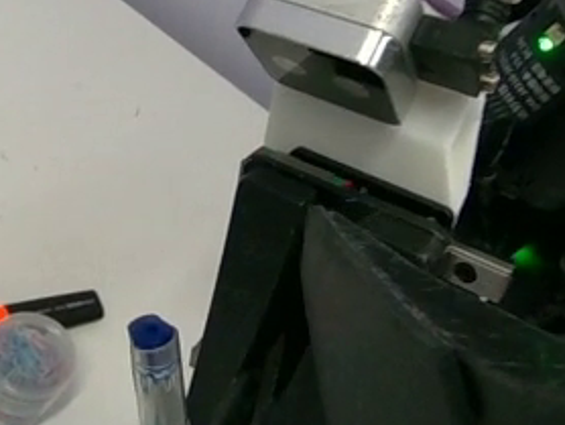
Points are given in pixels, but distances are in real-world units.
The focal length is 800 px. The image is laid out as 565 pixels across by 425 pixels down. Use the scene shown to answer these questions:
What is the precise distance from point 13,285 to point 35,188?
98 millimetres

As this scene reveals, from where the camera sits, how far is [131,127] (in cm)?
73.6

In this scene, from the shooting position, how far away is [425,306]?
0.100 meters

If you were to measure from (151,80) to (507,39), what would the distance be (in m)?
0.560

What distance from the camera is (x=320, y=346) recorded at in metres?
0.141

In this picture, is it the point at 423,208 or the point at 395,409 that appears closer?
the point at 395,409

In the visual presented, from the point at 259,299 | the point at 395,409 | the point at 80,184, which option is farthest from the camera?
the point at 80,184

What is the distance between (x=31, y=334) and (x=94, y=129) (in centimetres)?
25.5

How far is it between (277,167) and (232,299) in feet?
0.129

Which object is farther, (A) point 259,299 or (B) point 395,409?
(A) point 259,299

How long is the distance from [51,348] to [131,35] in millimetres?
411

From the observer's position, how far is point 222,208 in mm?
725

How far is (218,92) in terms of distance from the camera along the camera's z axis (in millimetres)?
823

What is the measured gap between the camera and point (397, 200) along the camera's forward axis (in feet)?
0.759

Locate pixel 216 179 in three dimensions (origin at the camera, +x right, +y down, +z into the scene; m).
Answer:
(-0.062, -0.031, 0.743)

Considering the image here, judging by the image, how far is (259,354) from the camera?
225 mm

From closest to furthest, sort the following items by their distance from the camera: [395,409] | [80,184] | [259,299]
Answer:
[395,409], [259,299], [80,184]

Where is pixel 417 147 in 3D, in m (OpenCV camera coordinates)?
(0.036, -0.018, 0.223)

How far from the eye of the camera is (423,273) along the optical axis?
0.114 m

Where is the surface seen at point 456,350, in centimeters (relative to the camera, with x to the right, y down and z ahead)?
(1.7, 1.4, 8.6)

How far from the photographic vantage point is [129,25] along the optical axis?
0.827m

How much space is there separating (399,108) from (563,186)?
92 mm

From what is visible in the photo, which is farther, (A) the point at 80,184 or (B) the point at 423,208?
(A) the point at 80,184
